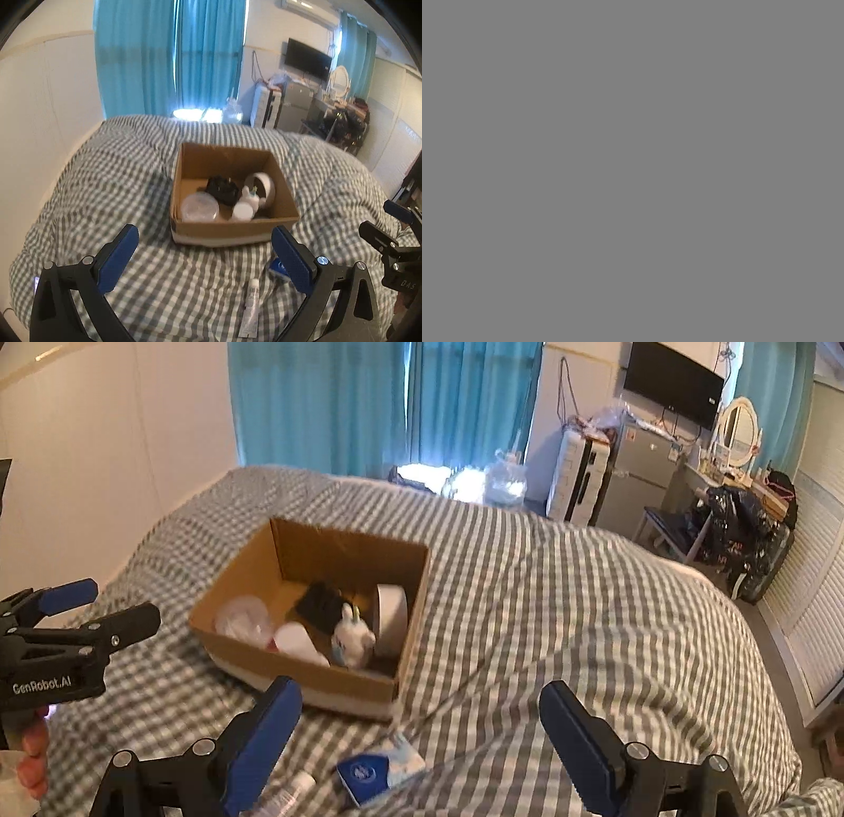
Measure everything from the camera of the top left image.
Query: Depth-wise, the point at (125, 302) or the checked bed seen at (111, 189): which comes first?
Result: the point at (125, 302)
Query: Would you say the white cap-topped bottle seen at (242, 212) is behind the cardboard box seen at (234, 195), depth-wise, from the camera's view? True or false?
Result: false
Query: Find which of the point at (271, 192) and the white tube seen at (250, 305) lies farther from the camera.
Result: the point at (271, 192)
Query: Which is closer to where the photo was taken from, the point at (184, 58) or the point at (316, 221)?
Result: the point at (316, 221)
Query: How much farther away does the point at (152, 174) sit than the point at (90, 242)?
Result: about 17.7 centimetres
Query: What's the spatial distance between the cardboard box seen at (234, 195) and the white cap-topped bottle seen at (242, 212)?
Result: about 10.2 centimetres
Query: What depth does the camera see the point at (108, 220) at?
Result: about 24.6 centimetres
